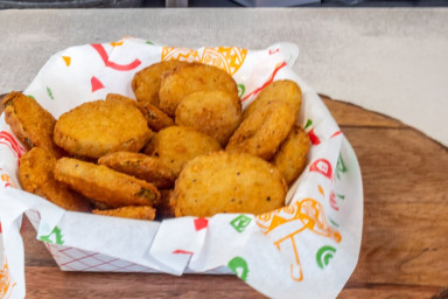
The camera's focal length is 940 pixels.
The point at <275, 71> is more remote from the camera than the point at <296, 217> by 121 mm.
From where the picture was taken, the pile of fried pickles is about 520 mm away.
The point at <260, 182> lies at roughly 478 mm from the camera.
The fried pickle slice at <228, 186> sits 478 mm from the camera.
